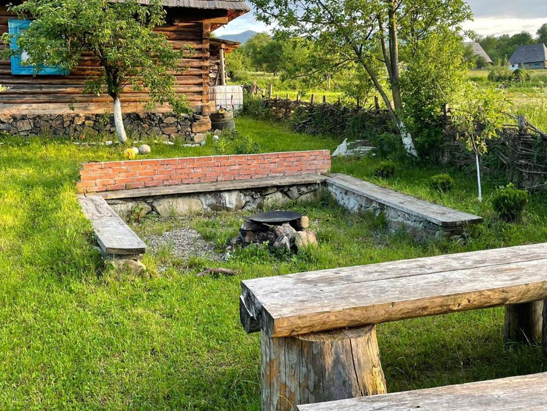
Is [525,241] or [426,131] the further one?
[426,131]

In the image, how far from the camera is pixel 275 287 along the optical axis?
2.72 meters

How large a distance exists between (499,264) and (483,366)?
2.58 ft

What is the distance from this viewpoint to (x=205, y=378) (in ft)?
10.8

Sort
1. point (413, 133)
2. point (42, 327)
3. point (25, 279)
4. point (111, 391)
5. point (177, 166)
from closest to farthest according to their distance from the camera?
point (111, 391) < point (42, 327) < point (25, 279) < point (177, 166) < point (413, 133)

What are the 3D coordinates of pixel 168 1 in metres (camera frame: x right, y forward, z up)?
(-2.50, 11.84, 4.86)

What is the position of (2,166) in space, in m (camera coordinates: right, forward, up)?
(-4.68, 8.79, 0.68)

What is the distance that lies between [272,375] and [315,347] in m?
0.30

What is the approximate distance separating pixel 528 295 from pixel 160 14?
991cm

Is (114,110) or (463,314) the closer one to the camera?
(463,314)

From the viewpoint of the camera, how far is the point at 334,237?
6.46 metres

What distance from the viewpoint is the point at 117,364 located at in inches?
134

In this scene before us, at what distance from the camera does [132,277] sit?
480cm

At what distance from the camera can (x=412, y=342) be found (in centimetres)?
371

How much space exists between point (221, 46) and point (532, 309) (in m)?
16.4

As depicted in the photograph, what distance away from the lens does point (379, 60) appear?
36.3ft

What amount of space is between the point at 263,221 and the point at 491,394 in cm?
435

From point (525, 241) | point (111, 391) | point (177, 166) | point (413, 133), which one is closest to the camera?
point (111, 391)

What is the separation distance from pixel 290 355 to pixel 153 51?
31.4 ft

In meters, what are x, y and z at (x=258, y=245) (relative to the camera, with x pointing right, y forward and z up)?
(-0.17, 5.87, -0.45)

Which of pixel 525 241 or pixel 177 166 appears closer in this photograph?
pixel 525 241

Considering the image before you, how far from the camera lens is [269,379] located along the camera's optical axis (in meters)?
2.62

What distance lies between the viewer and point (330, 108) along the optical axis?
48.4 feet
